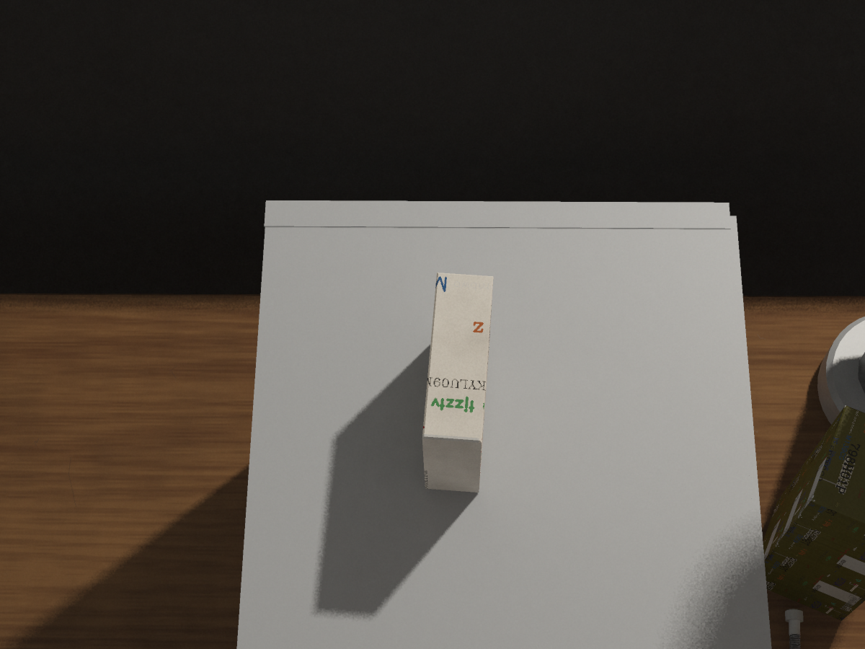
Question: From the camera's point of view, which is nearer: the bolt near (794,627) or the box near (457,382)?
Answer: the box

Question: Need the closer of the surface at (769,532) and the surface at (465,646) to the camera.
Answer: the surface at (465,646)

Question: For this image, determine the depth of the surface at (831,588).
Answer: 96.8 cm

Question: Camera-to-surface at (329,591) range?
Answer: 69.7 cm

